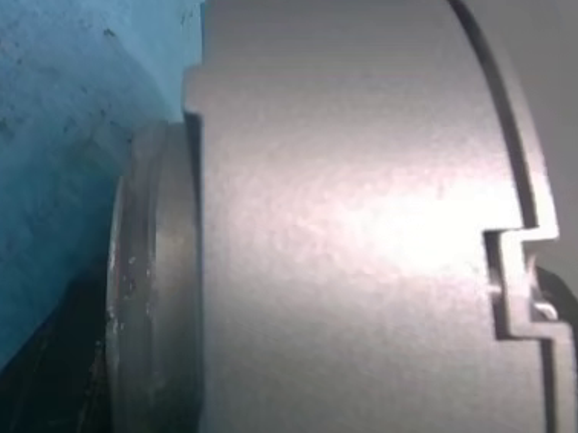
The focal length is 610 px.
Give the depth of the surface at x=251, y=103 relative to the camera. Roughly 0.064 metres
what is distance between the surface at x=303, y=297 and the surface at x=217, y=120 Roughly 0.021 metres
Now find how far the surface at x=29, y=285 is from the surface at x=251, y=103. Roughly 0.055 metres
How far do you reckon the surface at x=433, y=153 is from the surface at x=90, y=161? Roughly 0.077 metres
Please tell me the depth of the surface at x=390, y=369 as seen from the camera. Roughly 0.058 metres
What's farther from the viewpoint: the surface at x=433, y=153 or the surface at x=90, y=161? The surface at x=90, y=161
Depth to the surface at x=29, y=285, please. Roughly 0.095 metres
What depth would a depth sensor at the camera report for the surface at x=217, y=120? Roughly 0.063 metres
